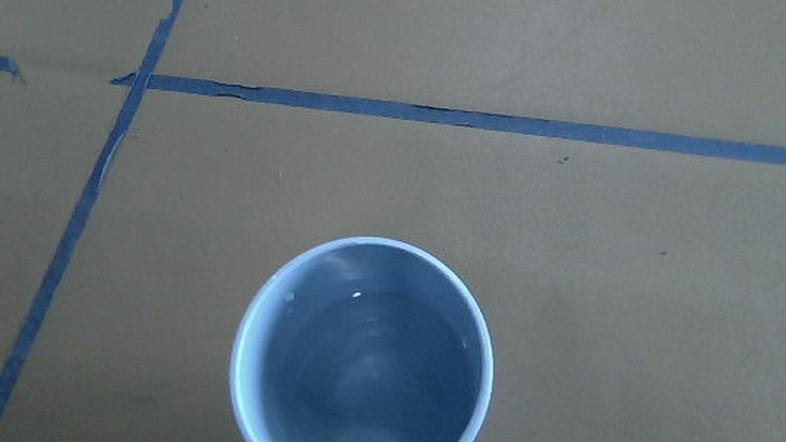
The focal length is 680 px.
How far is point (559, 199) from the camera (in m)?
0.330
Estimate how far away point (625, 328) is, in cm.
29.9
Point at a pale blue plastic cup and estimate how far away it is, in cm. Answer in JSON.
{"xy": [360, 369], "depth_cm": 28.4}
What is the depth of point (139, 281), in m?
0.333
